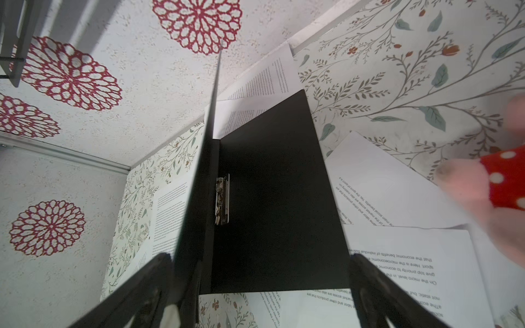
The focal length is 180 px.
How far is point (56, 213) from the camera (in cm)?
63.9
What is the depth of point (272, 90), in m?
0.407
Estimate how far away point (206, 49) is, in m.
0.431
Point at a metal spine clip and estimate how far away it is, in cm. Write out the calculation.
Location: (223, 200)
Endpoints: (222, 177), (222, 224)
Span in the image = 224 - 177 = 47 px
True span ~ 9.3 cm
Distance = focal length * true span / span in the image = 180 * 9.3 / 47 = 35.6 cm
